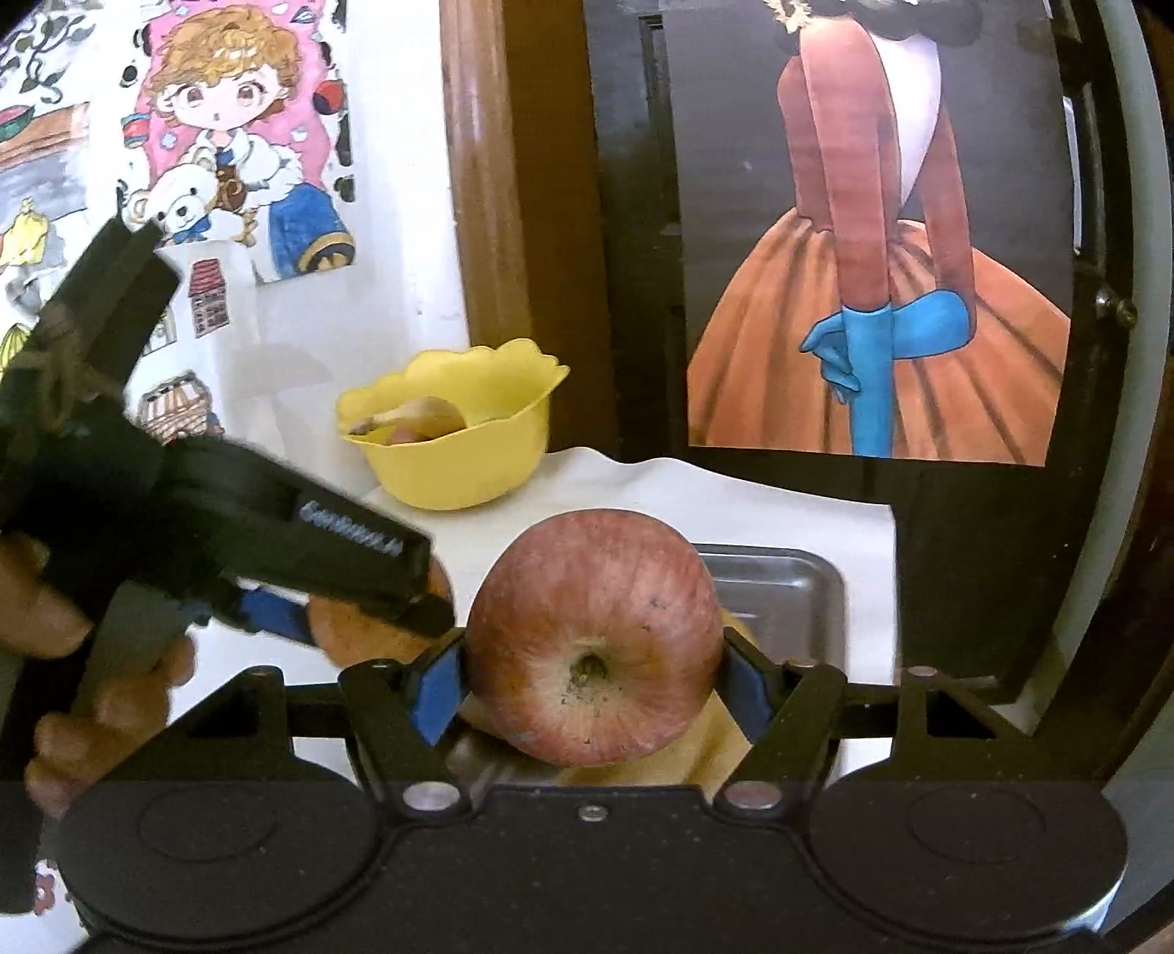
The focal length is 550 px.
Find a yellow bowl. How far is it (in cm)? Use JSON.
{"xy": [499, 389], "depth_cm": 56.7}
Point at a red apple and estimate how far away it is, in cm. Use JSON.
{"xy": [593, 634], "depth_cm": 11.1}
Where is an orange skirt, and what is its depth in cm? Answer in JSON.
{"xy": [976, 402], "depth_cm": 65.9}
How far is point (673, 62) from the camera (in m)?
0.55
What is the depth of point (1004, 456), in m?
0.68
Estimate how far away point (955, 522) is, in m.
0.75
